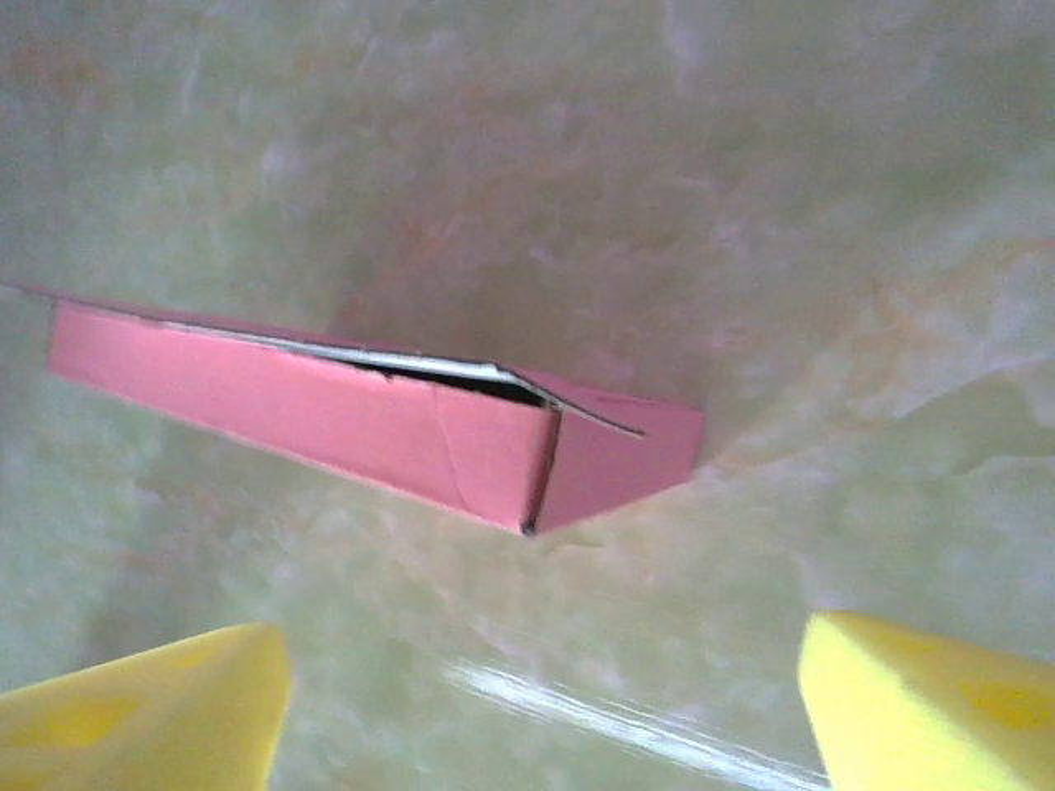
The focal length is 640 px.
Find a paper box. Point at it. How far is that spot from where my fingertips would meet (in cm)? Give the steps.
Where the fingertips would meet: pixel (544, 648), depth ≈ 9.3 cm
Paper box: pixel (365, 421), depth ≈ 14.9 cm
Ahead = object depth - fingertip depth = 14.9 - 9.3 = 5.6 cm
Right of the fingertips ≈ -4.1 cm
Down from the fingertips ≈ -3.1 cm
Total distance = √(ahead² + right² + down²) = √(5.6² + (-4.1)² + (-3.1)²) = 7.6 cm
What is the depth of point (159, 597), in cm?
39.2
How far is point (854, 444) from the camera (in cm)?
22.2
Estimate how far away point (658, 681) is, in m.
0.250
